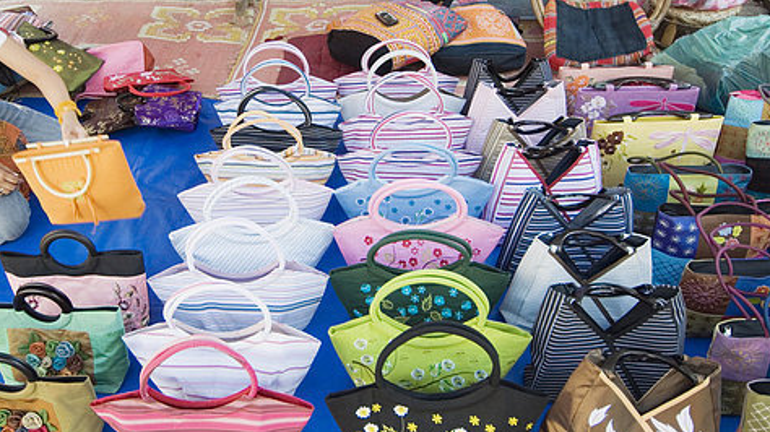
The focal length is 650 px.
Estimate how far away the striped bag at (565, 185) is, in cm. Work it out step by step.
Opposite edges: (490, 183), (603, 183)
Real size ≈ 38.3 cm
Apparent size = 603 − 490 = 113 px
Depth = focal length × real size / apparent size = 650 × 38.3 / 113 = 220.3 cm
